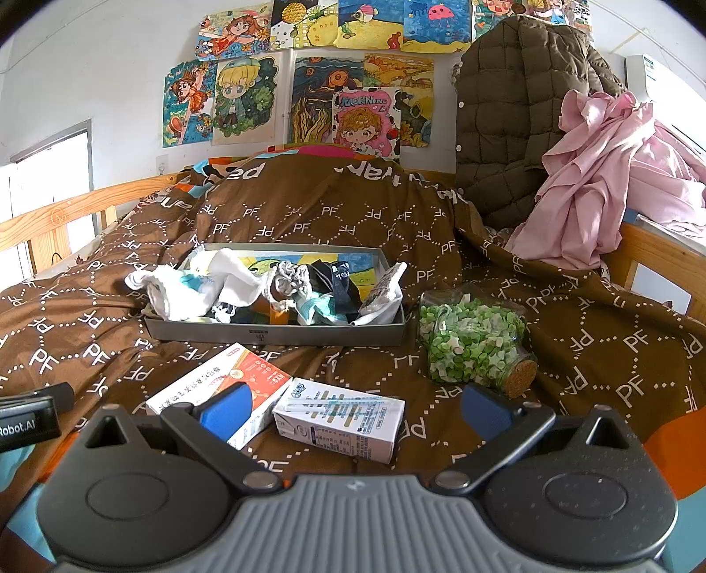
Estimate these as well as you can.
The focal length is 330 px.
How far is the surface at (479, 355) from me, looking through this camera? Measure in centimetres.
About 33.4 cm.

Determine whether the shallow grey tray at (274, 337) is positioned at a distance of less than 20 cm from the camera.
No.

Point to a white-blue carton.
(339, 418)

